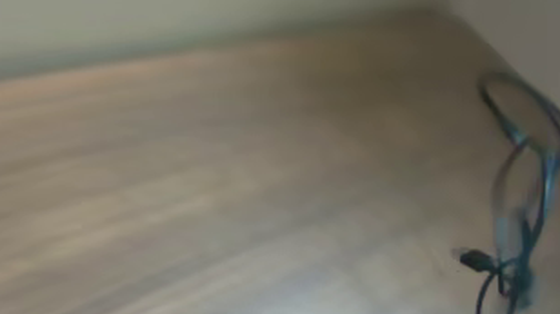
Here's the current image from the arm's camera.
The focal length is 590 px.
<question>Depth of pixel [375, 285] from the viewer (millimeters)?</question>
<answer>I'd say 543 millimeters.</answer>
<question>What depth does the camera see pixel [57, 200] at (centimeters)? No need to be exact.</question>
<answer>The depth is 44 centimeters.</answer>
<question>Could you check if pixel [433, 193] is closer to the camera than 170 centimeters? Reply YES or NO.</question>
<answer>YES</answer>
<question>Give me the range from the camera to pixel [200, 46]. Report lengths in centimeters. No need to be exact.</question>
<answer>Roughly 66 centimeters.</answer>
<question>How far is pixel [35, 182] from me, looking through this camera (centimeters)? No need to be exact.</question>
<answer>Estimated at 44 centimeters.</answer>
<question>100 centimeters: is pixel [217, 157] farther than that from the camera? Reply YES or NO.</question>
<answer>NO</answer>
